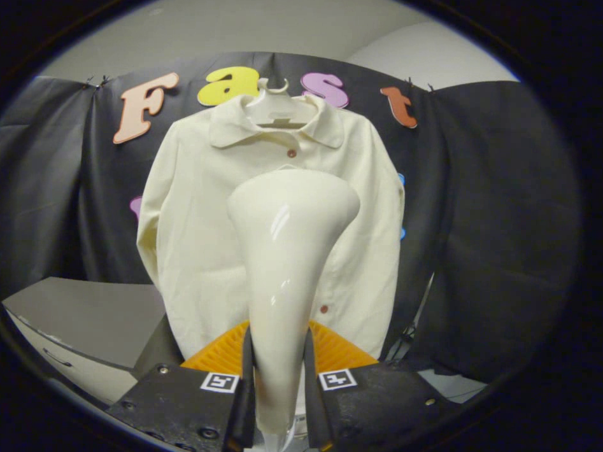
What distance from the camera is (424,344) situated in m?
0.841

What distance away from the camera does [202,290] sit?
0.829 ft

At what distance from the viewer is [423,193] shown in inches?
30.81

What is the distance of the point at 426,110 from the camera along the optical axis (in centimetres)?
77.1

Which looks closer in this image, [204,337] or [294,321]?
[294,321]

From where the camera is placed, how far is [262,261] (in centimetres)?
11.2

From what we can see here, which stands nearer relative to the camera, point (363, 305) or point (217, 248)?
point (217, 248)

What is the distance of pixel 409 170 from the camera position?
77.6 cm

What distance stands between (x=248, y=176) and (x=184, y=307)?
23.8 centimetres

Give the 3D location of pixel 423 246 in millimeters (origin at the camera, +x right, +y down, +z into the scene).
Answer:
(536, 96, 796)

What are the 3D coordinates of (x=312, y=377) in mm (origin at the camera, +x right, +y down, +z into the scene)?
(7, 71, 64)

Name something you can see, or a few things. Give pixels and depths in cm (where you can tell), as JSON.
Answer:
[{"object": "glossy cream garment steamer", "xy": [286, 251], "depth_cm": 11.0}, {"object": "white hanger", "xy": [276, 107]}, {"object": "cream collared shirt", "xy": [199, 225], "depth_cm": 25.8}]

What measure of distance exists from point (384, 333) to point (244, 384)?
362 mm

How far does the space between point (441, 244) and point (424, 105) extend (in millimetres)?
819

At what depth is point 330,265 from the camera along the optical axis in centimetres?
30.2

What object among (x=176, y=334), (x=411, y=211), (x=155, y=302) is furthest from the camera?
(x=411, y=211)

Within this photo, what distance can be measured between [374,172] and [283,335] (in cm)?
33.1

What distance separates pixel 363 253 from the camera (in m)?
0.323
